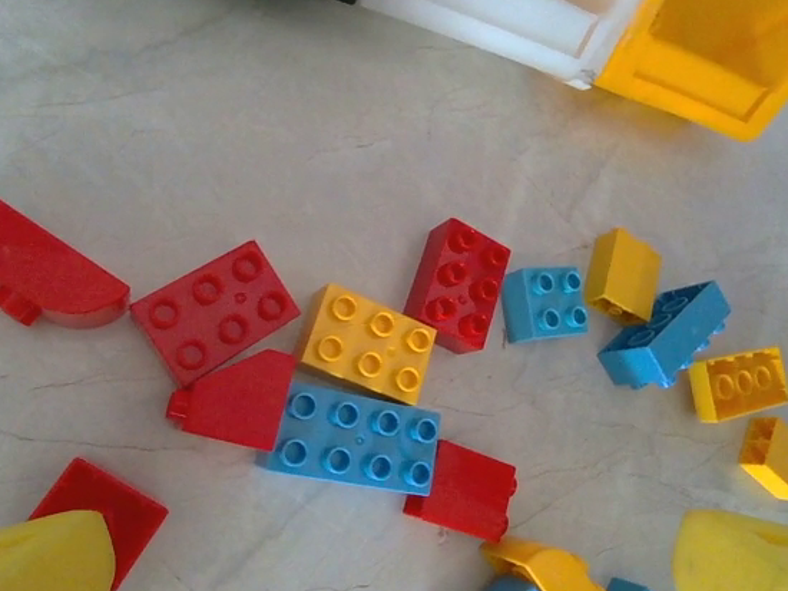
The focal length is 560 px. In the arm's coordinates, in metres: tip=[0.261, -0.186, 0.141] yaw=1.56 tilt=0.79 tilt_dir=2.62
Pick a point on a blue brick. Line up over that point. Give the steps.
Blue brick: pixel (340, 436)
Where the gripper would land: (240, 493)
Gap right in the image ≈ 0.030 m
Gap up in the image ≈ 0.019 m
Image right, in the arm's axes = (cos(yaw), sin(yaw)) = (cos(1.56), sin(1.56)) = (0.011, 1.000)
Image up, in the arm's axes = (-sin(yaw), cos(yaw)) = (-1.000, 0.011)
Move = gap right * image right + gap up * image up = 0.030 * (0.011, 1.000) + 0.019 * (-1.000, 0.011) = (-0.019, 0.030) m
Target = tip + move = (0.261, -0.186) + (-0.019, 0.030) = (0.242, -0.156) m
Length of the move = sqrt((-0.019)^2 + 0.030^2) = 0.036 m
Lined up before the move (within 0.02 m)? 0.036 >= 0.02, so no
